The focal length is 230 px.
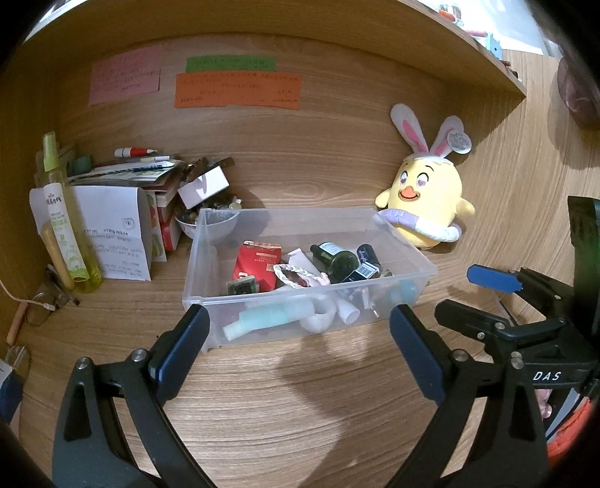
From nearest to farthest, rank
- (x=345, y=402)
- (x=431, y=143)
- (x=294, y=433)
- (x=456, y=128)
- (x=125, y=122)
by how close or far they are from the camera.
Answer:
(x=294, y=433) < (x=345, y=402) < (x=125, y=122) < (x=456, y=128) < (x=431, y=143)

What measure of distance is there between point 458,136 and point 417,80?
0.14 m

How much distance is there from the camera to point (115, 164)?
0.940 ft

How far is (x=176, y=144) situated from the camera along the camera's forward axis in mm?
320

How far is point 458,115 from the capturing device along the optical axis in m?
0.34

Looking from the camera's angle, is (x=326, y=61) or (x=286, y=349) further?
(x=326, y=61)

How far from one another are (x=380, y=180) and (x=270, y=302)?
0.38 m

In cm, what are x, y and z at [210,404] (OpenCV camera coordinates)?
(-7.7, 13.9, 15.2)

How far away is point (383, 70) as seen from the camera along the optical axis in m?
0.33

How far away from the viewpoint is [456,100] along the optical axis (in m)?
0.33

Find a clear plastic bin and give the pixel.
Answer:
[204,259]

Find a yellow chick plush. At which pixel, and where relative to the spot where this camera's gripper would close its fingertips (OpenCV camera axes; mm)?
(428, 199), offset (215, -108, 210)

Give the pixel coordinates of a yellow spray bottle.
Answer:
(64, 222)

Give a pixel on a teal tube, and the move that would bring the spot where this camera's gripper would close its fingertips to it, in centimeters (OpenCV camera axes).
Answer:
(270, 319), offset (-2.6, 3.3, 6.5)

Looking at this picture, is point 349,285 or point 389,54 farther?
point 389,54

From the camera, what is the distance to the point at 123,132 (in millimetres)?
273

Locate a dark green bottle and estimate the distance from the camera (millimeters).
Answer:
(336, 261), 268 millimeters

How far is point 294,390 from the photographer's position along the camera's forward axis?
176mm

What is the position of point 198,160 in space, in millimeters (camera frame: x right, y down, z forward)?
(-156, -127, 315)

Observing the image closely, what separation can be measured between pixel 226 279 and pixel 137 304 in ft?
0.41

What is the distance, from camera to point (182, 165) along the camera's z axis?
12.42 inches

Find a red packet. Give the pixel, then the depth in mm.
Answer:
[259,265], 285 mm

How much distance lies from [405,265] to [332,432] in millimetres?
218
